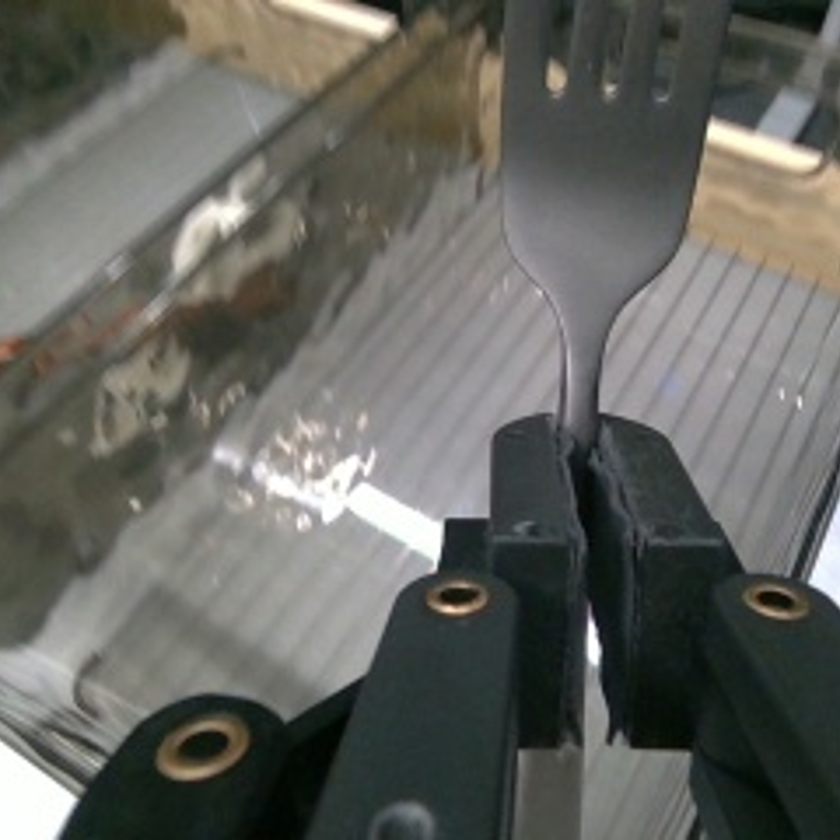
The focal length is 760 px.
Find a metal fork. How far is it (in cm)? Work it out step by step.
Pixel: (610, 159)
Edges: (504, 220), (683, 226)
Span in pixels = sqrt((683 - 504)^2 + (226 - 220)^2) = 179 px
Actual span ≈ 2.1 cm
Distance from the camera = focal length * actual span / span in pixels = 760 * 2.1 / 179 = 8.9 cm
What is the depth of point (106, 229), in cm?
30.0
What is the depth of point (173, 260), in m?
0.195
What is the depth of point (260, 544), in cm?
22.6
